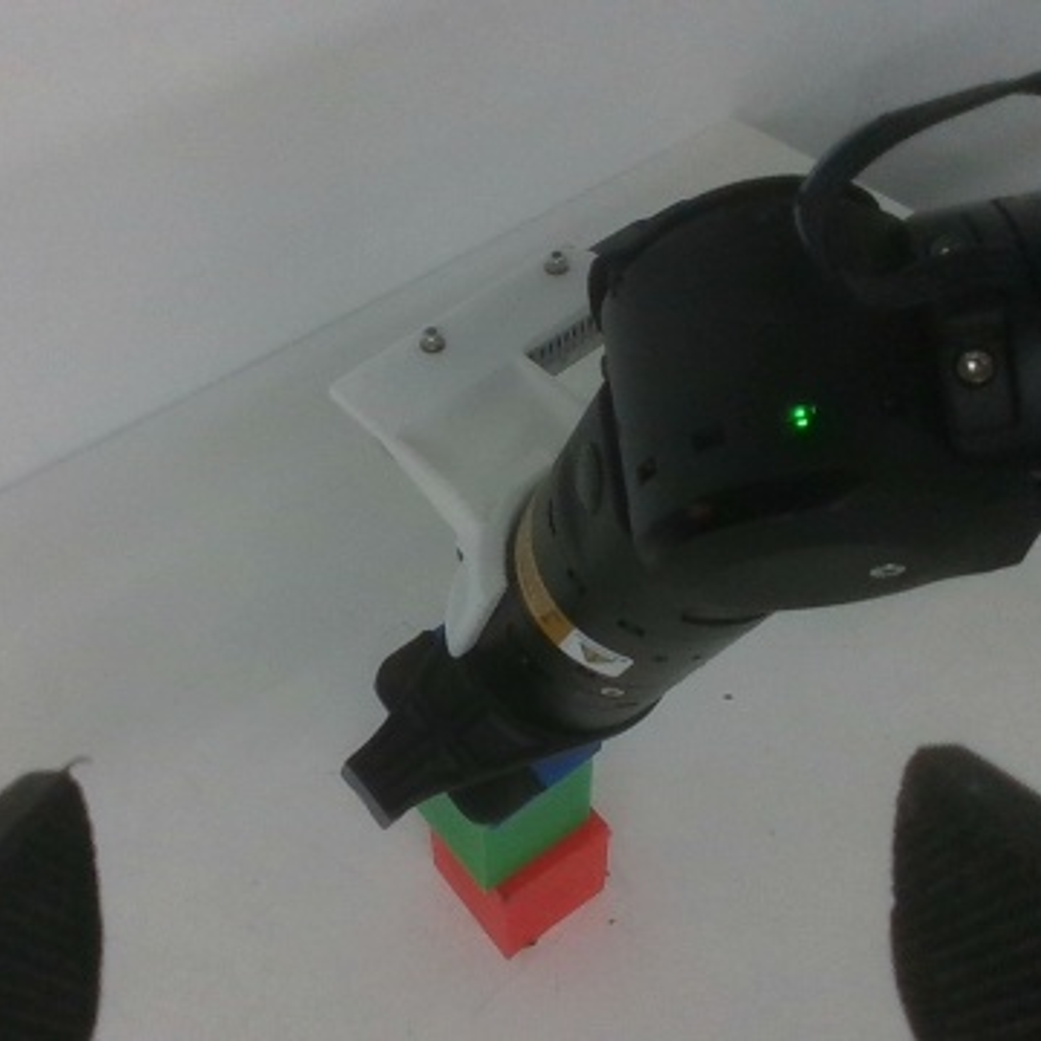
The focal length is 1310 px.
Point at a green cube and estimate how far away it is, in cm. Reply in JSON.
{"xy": [493, 851], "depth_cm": 45.8}
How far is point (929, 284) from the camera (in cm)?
20.0
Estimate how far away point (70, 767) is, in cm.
58.4
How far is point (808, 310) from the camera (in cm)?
20.6
